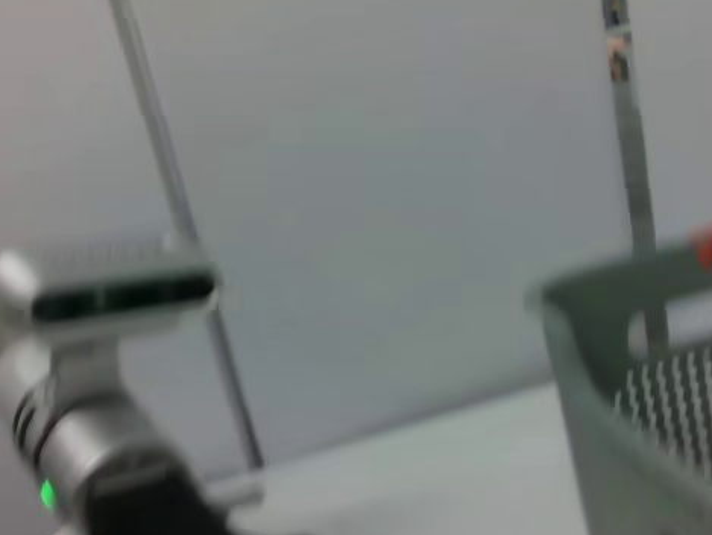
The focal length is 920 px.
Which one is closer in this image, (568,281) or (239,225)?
(568,281)

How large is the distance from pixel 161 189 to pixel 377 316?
0.212m

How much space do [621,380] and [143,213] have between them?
1.331 ft

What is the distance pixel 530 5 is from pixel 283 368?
367 millimetres

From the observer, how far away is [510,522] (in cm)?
60.4

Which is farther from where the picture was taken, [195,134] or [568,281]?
[195,134]

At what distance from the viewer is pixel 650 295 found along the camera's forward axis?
20.48 inches

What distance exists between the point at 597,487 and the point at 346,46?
1.383 feet

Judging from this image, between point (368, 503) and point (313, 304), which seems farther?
point (313, 304)

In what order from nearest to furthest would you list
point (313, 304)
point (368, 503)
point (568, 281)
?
point (568, 281) < point (368, 503) < point (313, 304)

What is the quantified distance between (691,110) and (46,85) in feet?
1.695

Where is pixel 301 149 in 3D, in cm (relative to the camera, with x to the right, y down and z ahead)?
(-4.5, -9.6, 75.5)

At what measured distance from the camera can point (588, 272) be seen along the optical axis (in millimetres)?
503

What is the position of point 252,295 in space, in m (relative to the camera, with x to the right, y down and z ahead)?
(-0.088, 0.024, 0.781)

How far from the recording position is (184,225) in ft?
2.475

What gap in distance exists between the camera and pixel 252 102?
739 millimetres

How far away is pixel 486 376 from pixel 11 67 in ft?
1.538

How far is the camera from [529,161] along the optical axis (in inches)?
30.99

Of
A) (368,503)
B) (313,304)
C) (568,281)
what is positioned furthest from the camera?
(313,304)

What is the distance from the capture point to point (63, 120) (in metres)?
0.719

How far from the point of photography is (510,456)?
2.267ft

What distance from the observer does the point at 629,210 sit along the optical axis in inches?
31.83

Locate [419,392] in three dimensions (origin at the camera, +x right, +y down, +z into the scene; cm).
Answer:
(5.8, 11.3, 82.7)
